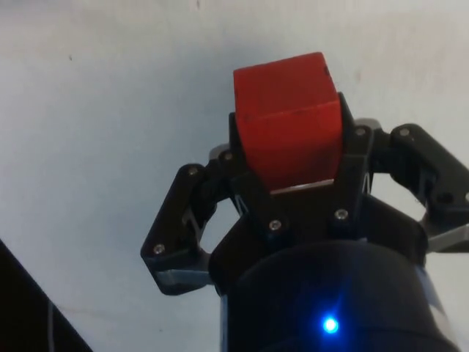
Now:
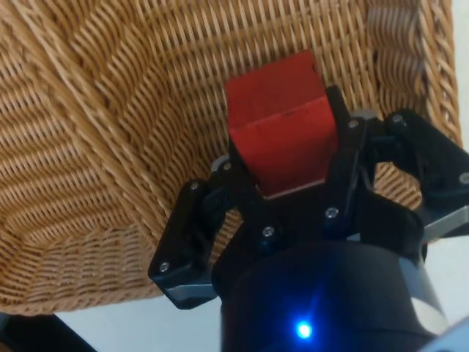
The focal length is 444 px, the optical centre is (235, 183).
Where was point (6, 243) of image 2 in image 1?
out of view
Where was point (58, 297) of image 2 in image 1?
out of view
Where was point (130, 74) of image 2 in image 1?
out of view
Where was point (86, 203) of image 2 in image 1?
out of view
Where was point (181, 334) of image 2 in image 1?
[67, 157]
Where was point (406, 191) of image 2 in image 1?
out of view
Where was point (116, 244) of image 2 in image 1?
out of view
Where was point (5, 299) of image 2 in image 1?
out of view
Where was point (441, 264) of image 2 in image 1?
[387, 43]
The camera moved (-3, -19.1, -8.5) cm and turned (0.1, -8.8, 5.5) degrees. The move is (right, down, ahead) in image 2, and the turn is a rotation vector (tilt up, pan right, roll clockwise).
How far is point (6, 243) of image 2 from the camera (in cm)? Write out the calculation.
Match in image 1: out of view, so can't triangulate
Estimated depth ≈ 40.0 cm
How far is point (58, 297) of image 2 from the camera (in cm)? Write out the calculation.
Match in image 1: out of view, so can't triangulate
Estimated depth ≈ 38.3 cm
